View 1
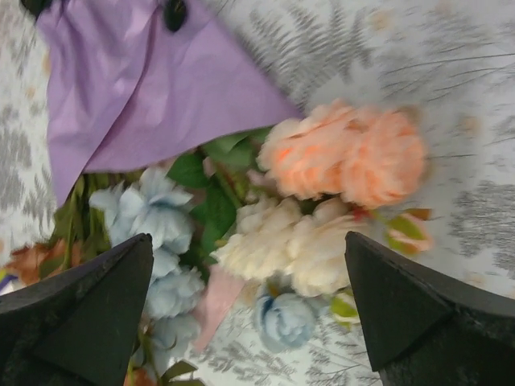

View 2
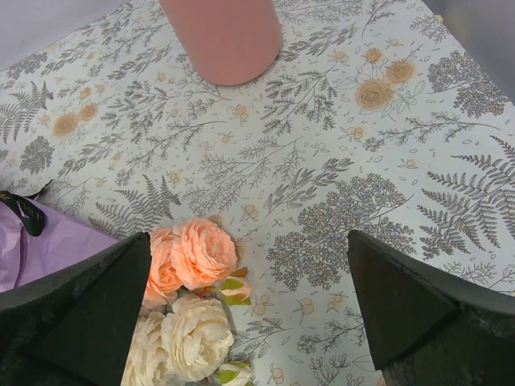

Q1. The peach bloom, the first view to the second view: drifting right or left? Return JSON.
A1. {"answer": "left"}

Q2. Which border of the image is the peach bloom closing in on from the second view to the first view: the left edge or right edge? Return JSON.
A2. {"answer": "right edge"}

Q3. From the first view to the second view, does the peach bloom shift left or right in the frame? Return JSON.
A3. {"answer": "left"}

